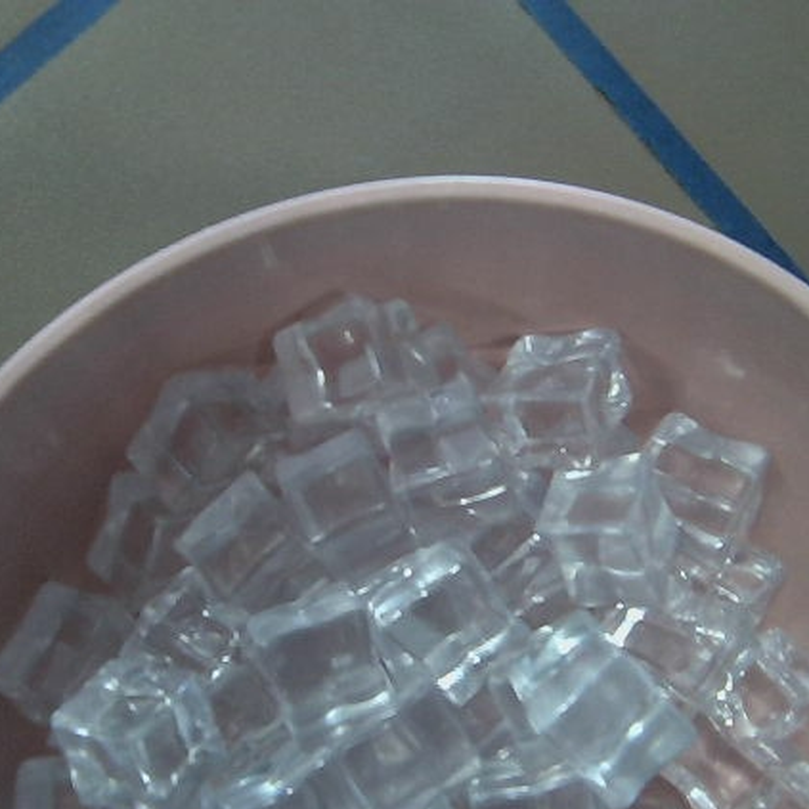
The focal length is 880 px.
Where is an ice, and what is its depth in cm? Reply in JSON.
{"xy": [71, 630], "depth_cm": 18.5}
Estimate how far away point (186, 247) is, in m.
0.137
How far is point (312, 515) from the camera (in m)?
0.181
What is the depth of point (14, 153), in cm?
23.0
